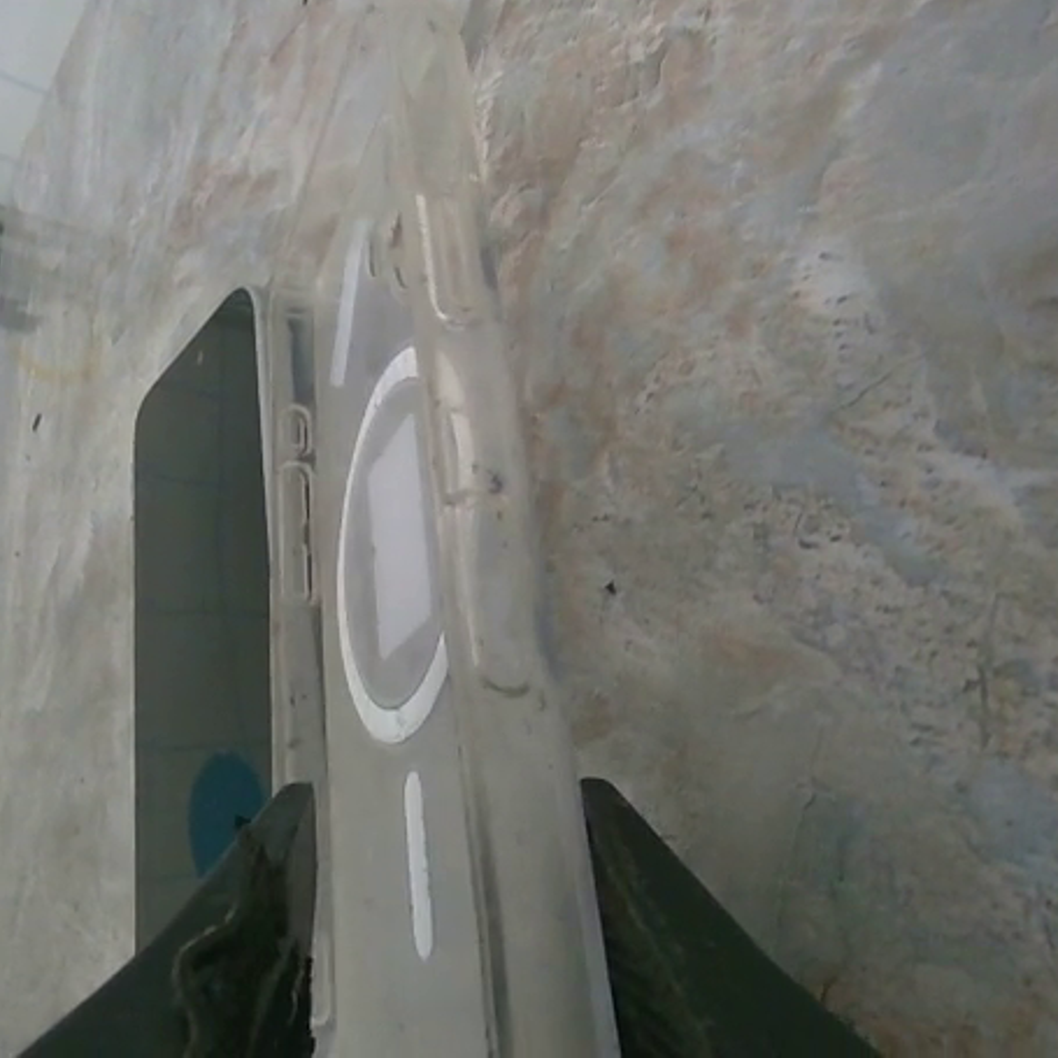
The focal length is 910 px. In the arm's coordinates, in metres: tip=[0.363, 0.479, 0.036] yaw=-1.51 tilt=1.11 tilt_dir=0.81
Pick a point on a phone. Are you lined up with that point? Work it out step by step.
Phone: at (198, 594)
Where the gripper would land if it went straight down: (604, 823)
Gap right in the picture ≈ -0.100 m
Gap up in the picture ≈ 0.040 m
Picture right, in the arm's axes = (cos(yaw), sin(yaw)) = (cos(-1.51), sin(-1.51)) = (0.061, -0.998)
Picture up, in the arm's axes = (-sin(yaw), cos(yaw)) = (0.998, 0.061)
Move = gap right × picture right + gap up × picture up = -0.100 × (0.061, -0.998) + 0.040 × (0.998, 0.061) = (0.034, 0.102) m
Goal = tip + move = (0.363, 0.479) + (0.034, 0.102) = (0.397, 0.581) m
Distance to move = √(0.034² + 0.102²) = 0.108 m
Lined up (within 0.02 m)? 0.108 ≥ 0.02, so no
